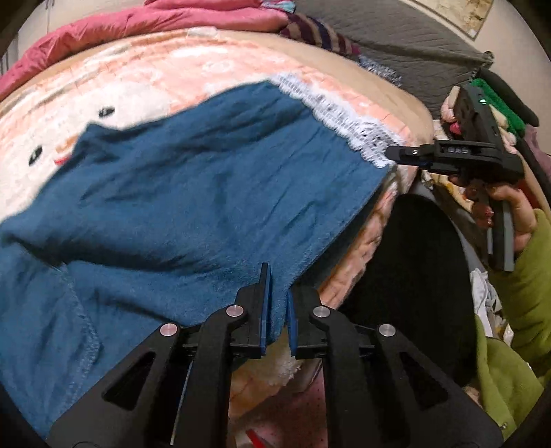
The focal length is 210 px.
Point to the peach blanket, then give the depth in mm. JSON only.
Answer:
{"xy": [193, 69], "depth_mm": 287}

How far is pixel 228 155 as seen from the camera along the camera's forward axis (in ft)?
0.568

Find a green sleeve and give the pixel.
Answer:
(527, 282)

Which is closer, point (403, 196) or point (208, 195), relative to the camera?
point (208, 195)

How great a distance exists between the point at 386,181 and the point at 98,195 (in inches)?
11.26

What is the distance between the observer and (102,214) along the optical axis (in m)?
0.105

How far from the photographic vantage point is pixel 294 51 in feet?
1.775

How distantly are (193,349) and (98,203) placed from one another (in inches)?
4.73

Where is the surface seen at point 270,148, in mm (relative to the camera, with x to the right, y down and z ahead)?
(-5, -67, 189)

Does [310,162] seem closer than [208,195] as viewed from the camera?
No

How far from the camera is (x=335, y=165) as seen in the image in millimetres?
197

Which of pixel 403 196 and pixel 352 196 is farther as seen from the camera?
pixel 403 196

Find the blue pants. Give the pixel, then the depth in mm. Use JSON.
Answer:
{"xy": [179, 192], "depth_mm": 141}

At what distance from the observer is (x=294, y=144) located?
19.9 cm

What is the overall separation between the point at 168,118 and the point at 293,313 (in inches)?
7.80

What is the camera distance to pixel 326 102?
0.826 feet

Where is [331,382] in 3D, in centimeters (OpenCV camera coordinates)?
(1.6, 4.6, 4.5)

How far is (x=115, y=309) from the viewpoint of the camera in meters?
0.091

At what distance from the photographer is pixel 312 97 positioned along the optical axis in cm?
24.6

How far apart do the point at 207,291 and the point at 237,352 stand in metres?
0.057
